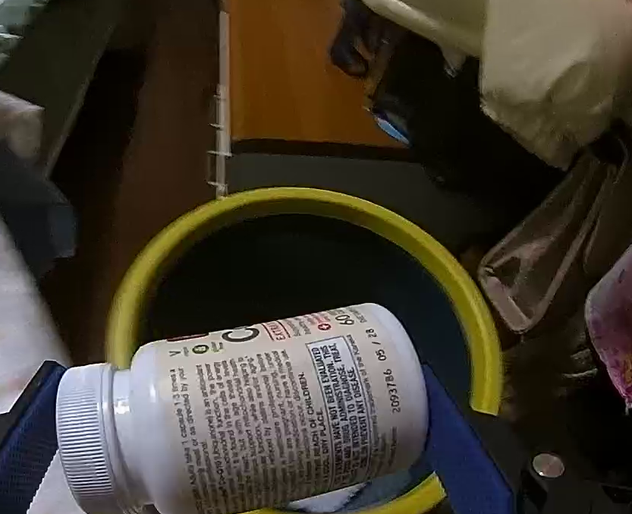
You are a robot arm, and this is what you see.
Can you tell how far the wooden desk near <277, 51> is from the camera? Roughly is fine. 76 centimetres
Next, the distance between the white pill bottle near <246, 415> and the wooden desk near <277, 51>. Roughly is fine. 78 centimetres
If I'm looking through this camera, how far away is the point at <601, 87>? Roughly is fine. 23 centimetres
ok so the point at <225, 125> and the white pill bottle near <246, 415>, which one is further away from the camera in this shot the point at <225, 125>
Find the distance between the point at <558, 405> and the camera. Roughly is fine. 40 centimetres
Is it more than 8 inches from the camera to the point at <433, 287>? yep
